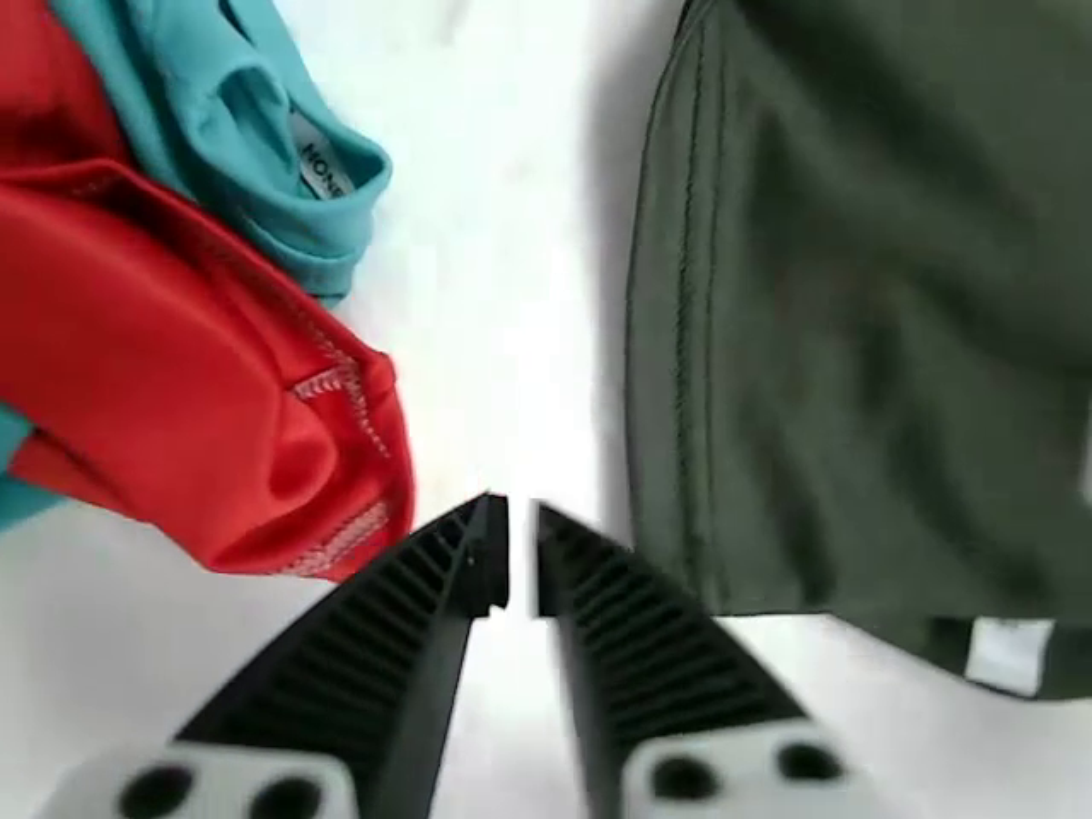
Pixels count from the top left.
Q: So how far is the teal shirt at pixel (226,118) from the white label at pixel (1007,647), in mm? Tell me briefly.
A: 213 mm or so.
